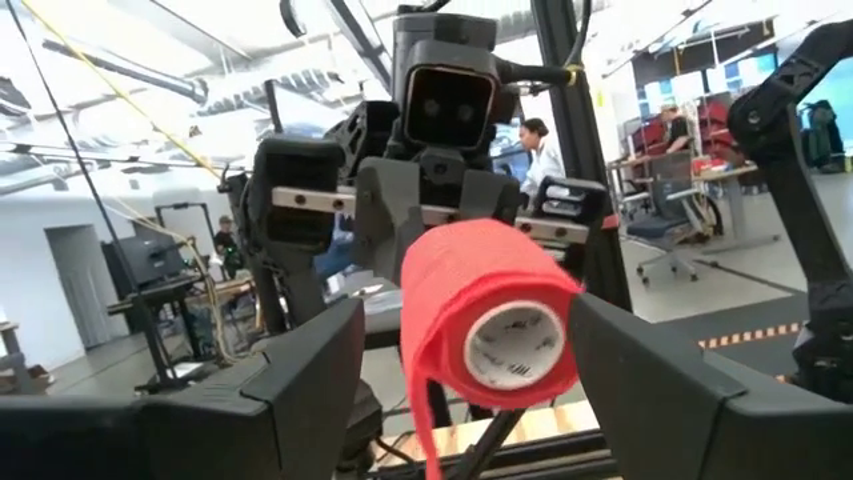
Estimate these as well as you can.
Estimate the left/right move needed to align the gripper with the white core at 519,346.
Right 1.6 cm
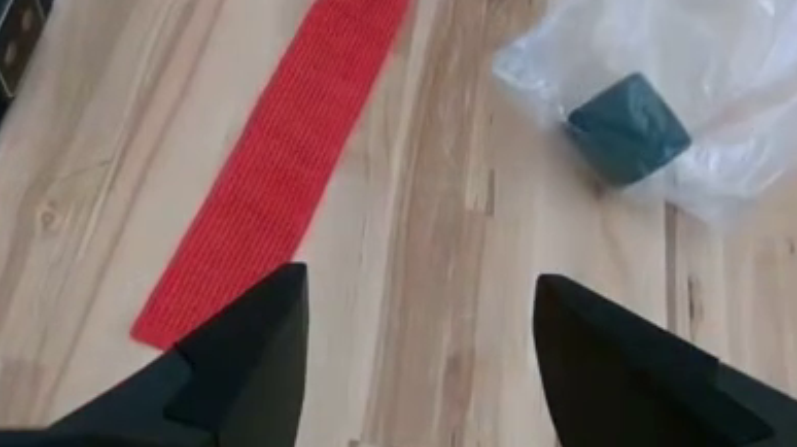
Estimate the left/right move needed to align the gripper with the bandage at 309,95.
Left 4.0 cm
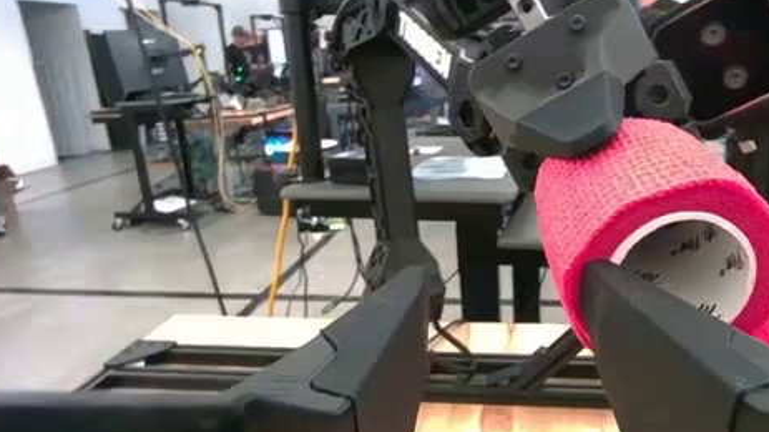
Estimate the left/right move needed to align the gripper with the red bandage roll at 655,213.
Right 2.5 cm
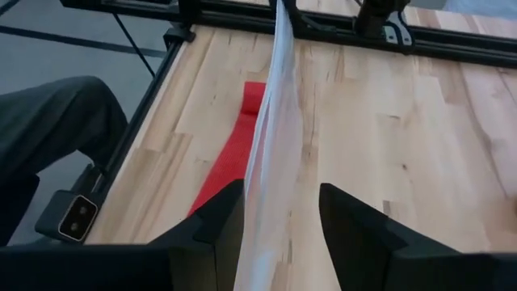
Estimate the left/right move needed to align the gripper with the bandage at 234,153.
Left 4.8 cm
